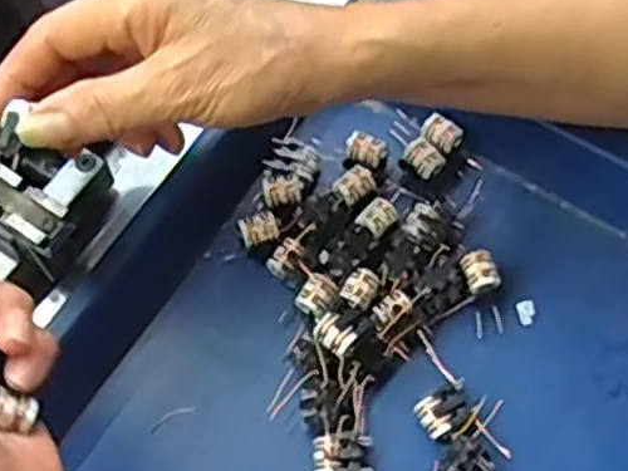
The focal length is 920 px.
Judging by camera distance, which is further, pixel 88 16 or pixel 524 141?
pixel 524 141

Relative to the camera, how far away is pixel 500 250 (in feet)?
1.413

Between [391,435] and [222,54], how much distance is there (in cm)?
17.5

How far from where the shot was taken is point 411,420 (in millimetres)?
392

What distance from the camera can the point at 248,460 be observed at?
39.6cm

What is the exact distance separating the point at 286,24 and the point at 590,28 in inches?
4.41

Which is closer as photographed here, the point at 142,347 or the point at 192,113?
the point at 192,113

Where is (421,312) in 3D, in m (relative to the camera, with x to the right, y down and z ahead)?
(0.048, 0.034, 0.409)

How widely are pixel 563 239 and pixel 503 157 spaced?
48 millimetres

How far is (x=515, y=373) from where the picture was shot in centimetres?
40.3

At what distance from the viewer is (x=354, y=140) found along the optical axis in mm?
431

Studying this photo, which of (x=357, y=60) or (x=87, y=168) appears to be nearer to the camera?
(x=357, y=60)

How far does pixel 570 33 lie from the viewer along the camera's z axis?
34.1 centimetres

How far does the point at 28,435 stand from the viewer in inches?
11.82

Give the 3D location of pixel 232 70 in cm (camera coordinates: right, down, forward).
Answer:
(-2.8, -5.7, 32.3)

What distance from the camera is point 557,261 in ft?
1.411

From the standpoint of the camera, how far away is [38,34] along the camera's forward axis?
0.329 m

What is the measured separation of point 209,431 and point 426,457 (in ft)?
0.310

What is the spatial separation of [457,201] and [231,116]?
14.8 centimetres

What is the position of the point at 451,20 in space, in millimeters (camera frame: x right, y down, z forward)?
(50, -79, 339)

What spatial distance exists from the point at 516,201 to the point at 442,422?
11.9 cm
